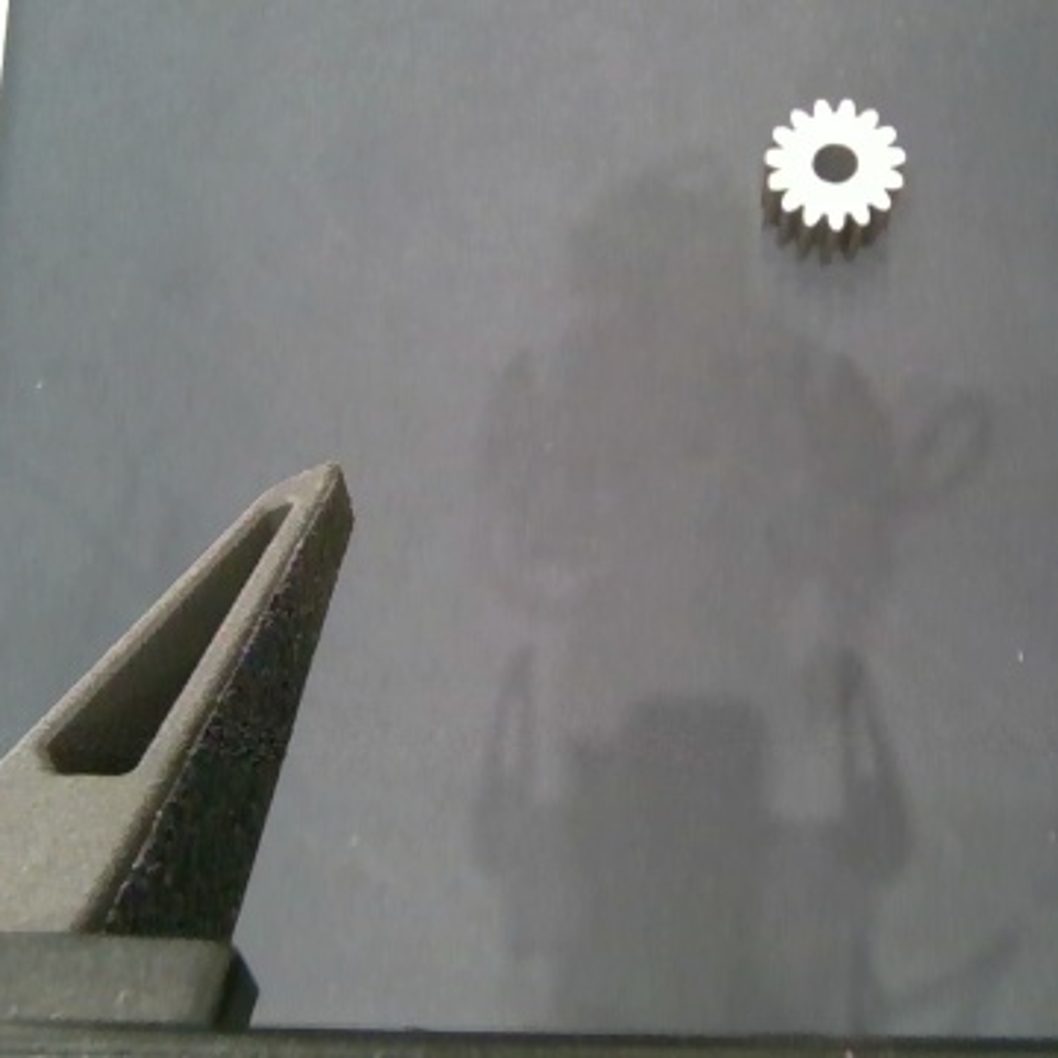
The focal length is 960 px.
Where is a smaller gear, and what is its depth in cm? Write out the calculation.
Pixel: (836, 160)
Edges: (826, 257), (838, 105)
Size in pixels = √((838 - 826)² + (257 - 105)²) = 152 px
Actual size ≈ 4.7 cm
Distance = focal length × actual size / size in pixels = 960 × 4.7 / 152 = 29.7 cm
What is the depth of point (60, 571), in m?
0.315
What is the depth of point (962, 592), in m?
0.297
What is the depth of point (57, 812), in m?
0.072
